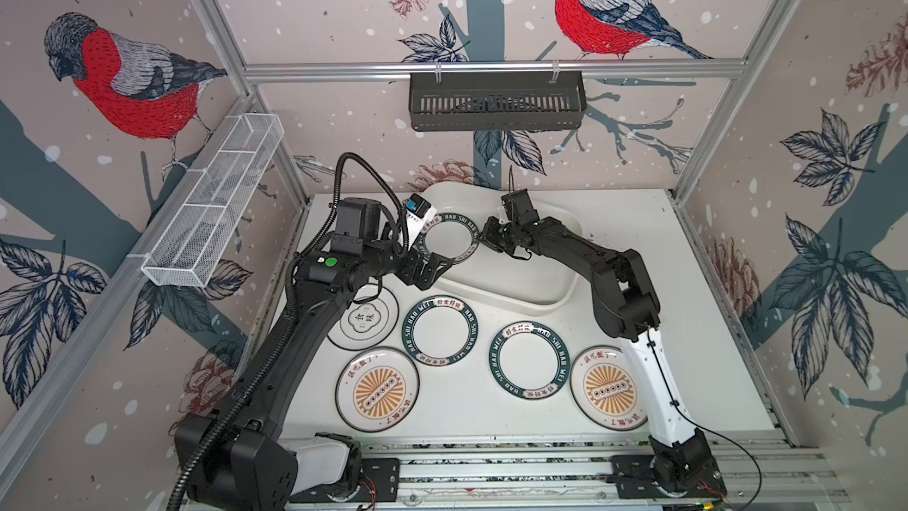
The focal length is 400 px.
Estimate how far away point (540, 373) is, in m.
0.87
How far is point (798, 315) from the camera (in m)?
0.81
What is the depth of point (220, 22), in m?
0.85
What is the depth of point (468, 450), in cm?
80.3
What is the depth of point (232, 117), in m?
0.90
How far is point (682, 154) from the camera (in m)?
1.17
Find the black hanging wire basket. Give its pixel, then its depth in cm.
(482, 99), 108.2 cm
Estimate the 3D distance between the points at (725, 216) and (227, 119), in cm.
127.9
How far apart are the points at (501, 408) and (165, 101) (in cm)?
89.4
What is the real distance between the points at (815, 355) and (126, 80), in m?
1.35
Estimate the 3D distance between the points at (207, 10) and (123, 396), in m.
0.75
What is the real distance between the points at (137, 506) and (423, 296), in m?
0.64
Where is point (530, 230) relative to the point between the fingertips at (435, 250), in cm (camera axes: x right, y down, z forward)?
19.6, -3.9, 6.4
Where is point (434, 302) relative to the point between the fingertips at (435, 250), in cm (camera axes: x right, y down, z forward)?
-2.0, 14.1, 21.0
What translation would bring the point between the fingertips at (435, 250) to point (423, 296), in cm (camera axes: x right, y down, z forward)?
-5.1, 13.0, 23.0
